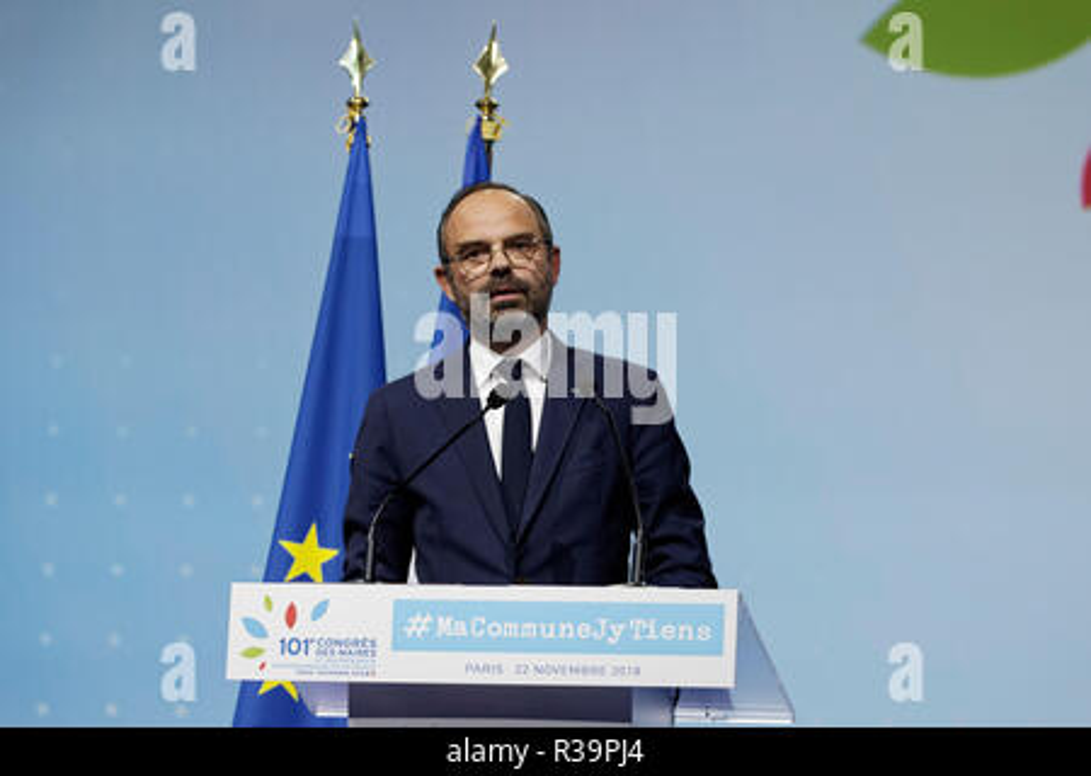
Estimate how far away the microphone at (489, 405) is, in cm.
866.8
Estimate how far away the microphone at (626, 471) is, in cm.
858.7
